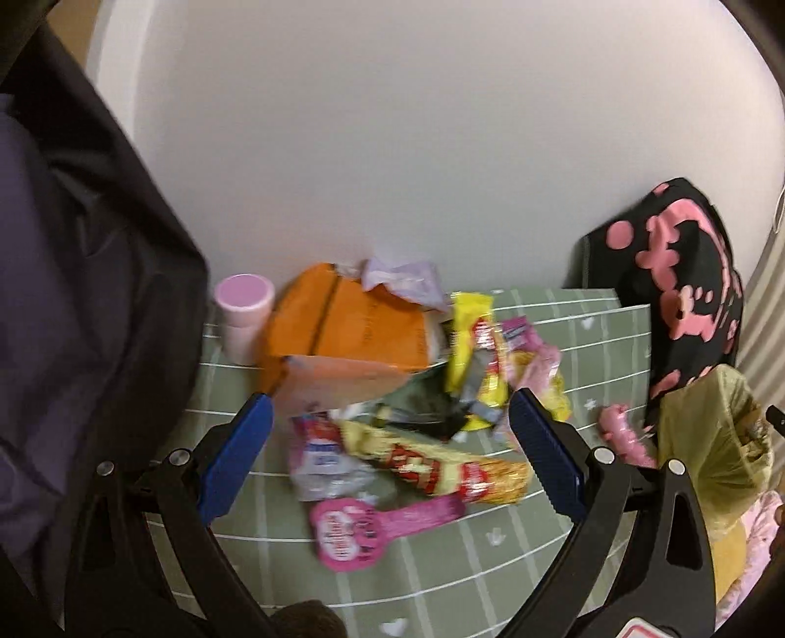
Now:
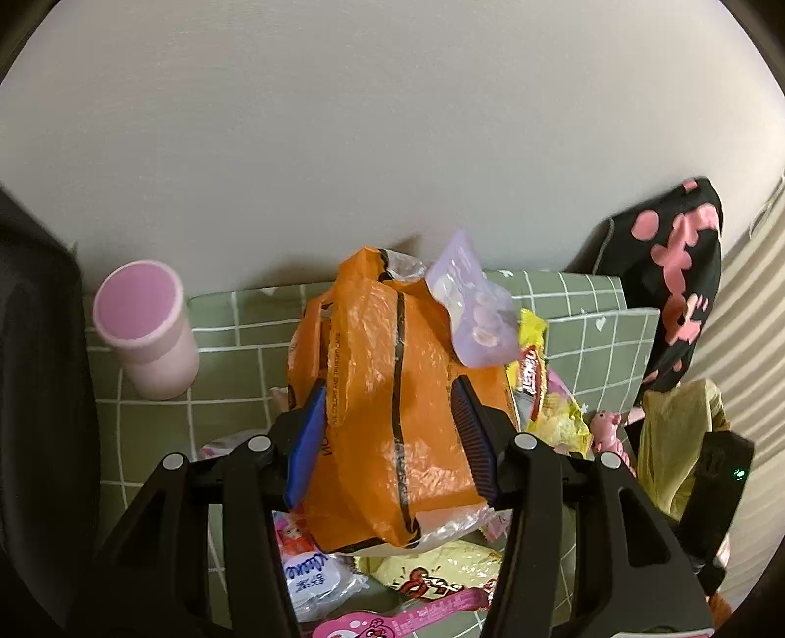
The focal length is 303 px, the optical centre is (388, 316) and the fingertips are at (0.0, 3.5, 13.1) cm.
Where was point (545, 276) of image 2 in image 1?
[533, 291]
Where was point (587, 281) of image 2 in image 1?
[576, 293]
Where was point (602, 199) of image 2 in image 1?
[569, 222]
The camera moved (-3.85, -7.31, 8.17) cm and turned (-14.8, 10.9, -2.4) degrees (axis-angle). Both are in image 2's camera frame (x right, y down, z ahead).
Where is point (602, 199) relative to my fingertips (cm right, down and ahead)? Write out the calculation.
In image 1: (569, 222)
Lens distortion: too large to triangulate
Depth ≈ 21.5 cm
Right of the camera ≈ 20.0 cm
Down from the camera ≈ -11.0 cm
From the fingertips = (right, down, depth) − fingertips = (20.0, -11.0, 21.5) − (0.0, 3.5, 13.1) = (20.0, -14.5, 8.4) cm
Is that point where the fingertips would close? no
